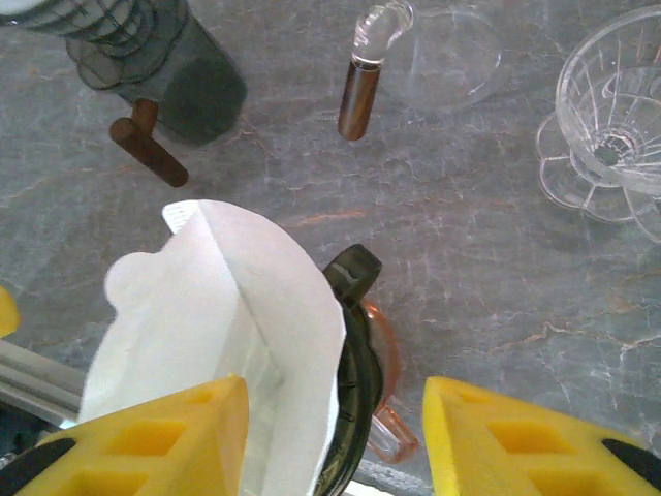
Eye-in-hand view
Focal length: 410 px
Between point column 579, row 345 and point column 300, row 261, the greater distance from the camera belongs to point column 579, row 345.
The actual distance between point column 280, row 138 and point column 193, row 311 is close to 0.25 meters.
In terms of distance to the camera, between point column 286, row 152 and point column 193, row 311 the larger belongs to point column 286, row 152.
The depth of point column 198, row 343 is 0.12 meters.
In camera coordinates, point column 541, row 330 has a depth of 0.28 meters.
